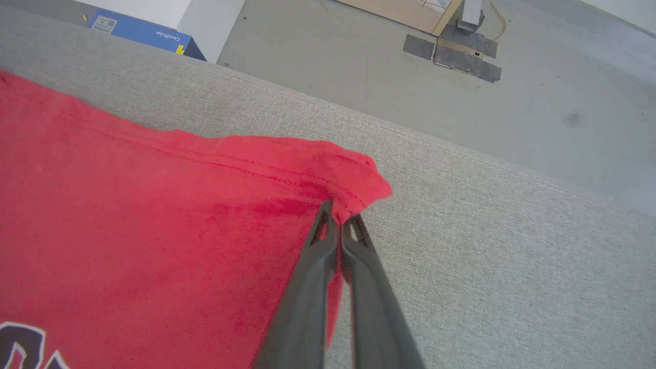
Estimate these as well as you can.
Seen from the camera, which is farther off, the garment at pixel <154, 230> or the point at <451, 42>? Format: JSON -> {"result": "point at <451, 42>"}
Kindly provide the distance between the point at <156, 172> and the point at <255, 273>. (Unit: m) Round it. Format: JSON -> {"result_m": 0.11}
Distance of the point at <175, 181> relative to the garment at pixel <154, 230> in m? Round it. Format: JSON -> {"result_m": 0.04}
